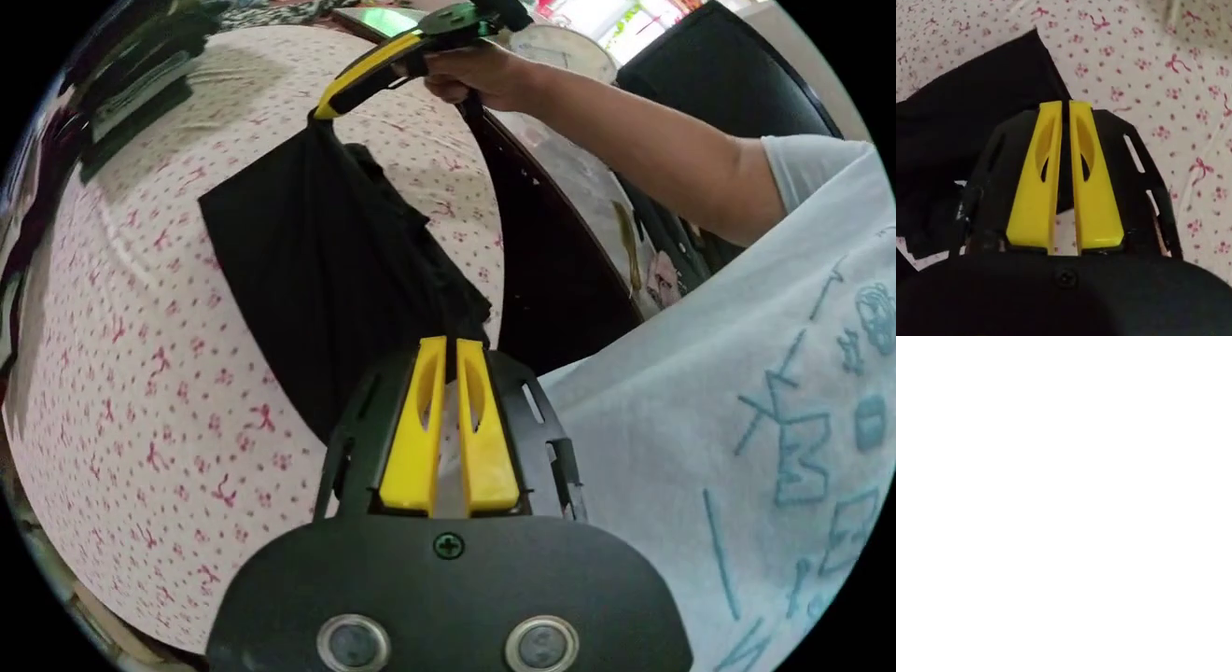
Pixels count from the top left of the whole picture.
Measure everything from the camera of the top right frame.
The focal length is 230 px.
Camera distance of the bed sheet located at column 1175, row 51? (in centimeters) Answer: Depth: 23.5 centimeters.
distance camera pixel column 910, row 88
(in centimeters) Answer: Roughly 30.2 centimeters from the viewpoint.
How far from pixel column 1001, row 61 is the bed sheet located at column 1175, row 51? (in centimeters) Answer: Looks like 23.0 centimeters.
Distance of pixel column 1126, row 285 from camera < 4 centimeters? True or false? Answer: false
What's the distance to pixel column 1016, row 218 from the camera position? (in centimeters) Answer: Looks like 7.1 centimeters.
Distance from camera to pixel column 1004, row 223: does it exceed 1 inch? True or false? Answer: true
